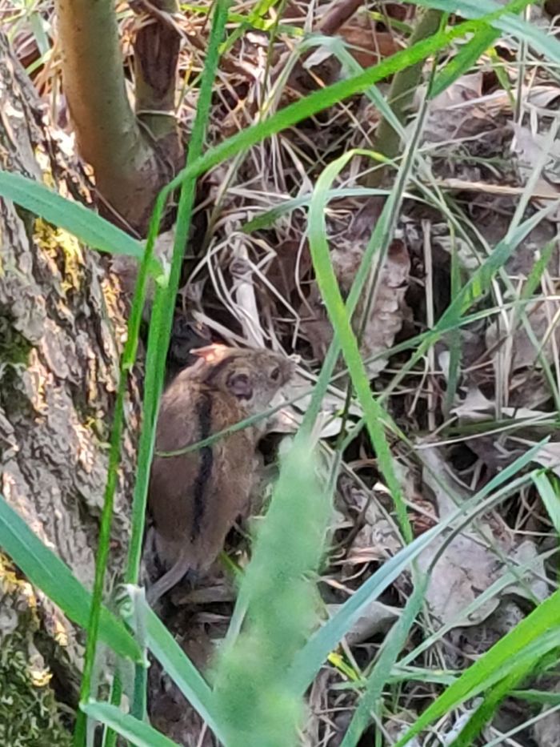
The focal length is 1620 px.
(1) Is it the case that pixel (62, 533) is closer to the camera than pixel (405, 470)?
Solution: Yes.
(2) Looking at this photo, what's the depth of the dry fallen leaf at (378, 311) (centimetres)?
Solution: 63.8
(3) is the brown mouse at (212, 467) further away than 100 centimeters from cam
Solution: No.
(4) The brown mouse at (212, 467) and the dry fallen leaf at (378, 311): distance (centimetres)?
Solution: 11.6
